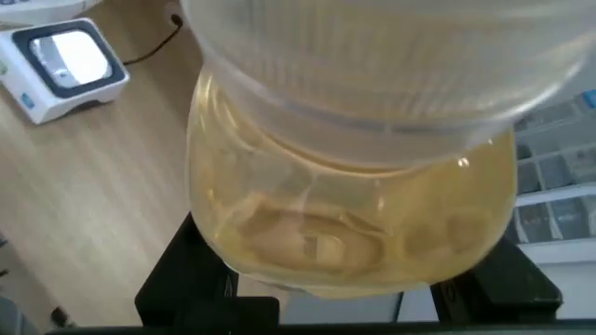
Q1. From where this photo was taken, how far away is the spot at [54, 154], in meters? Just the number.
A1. 0.326

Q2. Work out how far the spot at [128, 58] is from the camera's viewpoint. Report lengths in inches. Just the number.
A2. 16.2

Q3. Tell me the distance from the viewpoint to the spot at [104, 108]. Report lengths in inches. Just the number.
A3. 14.8

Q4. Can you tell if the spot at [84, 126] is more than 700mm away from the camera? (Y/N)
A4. N

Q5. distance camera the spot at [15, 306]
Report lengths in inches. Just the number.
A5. 11.0

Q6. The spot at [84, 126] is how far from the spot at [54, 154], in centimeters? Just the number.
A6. 4.7

